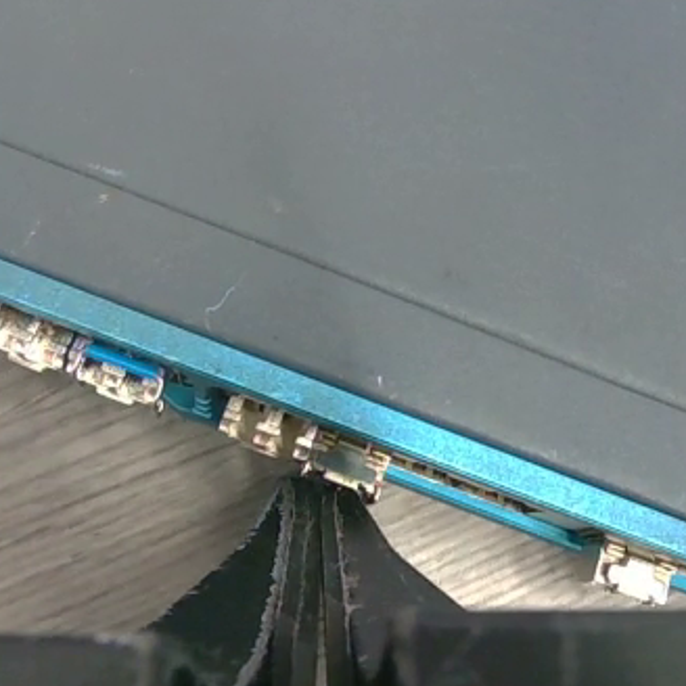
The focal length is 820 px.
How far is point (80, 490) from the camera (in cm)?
14.8
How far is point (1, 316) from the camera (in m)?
0.12
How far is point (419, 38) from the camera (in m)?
0.13
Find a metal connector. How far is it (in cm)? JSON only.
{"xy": [636, 576], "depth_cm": 13.8}
